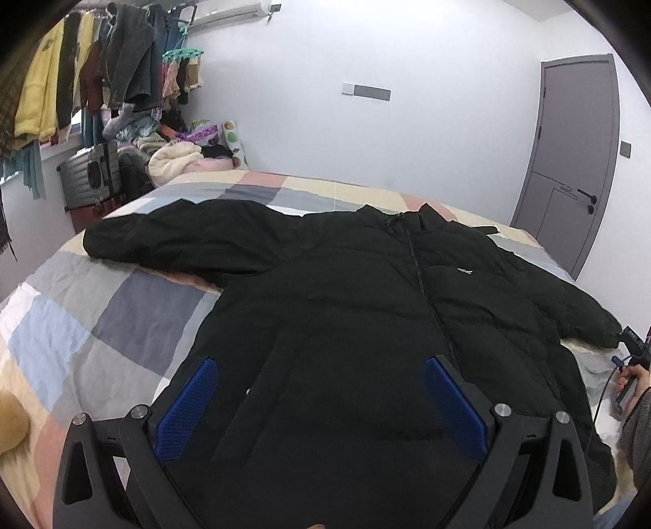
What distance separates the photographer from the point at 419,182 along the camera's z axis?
170.1 cm

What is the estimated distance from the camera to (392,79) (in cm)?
128.3

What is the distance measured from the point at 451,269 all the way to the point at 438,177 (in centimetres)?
159.6

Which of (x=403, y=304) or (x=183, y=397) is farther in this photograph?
(x=403, y=304)

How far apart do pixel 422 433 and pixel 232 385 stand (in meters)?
0.173

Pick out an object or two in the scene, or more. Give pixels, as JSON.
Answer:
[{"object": "checkered bed", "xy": [102, 326]}]

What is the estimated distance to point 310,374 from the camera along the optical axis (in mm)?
226

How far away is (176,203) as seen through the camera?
0.418 m

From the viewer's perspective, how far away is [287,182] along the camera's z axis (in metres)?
0.889

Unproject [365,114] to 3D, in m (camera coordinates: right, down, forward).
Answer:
(0.305, -1.228, 1.487)

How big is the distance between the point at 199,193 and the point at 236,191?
134 millimetres

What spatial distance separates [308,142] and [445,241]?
1.605m

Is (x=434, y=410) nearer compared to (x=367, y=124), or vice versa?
(x=434, y=410)

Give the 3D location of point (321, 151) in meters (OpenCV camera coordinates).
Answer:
(-0.012, -1.015, 1.708)

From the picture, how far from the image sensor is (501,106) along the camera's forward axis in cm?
115.0

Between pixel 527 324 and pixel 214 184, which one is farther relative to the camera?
pixel 214 184

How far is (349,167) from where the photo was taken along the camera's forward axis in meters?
1.751

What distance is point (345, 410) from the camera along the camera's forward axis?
0.192m
